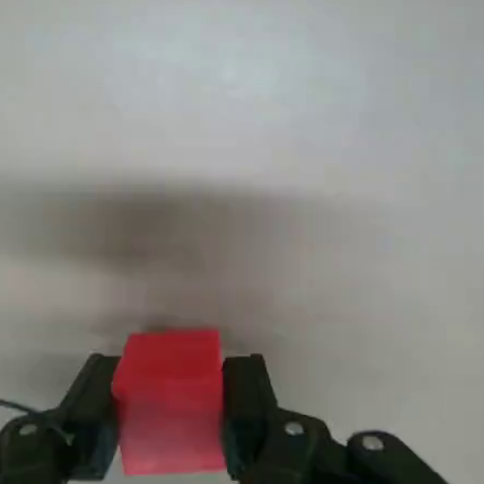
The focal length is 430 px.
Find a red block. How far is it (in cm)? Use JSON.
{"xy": [168, 380], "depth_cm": 11.9}
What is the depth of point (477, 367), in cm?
18.9
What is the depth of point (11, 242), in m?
0.169
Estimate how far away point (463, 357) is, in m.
0.188
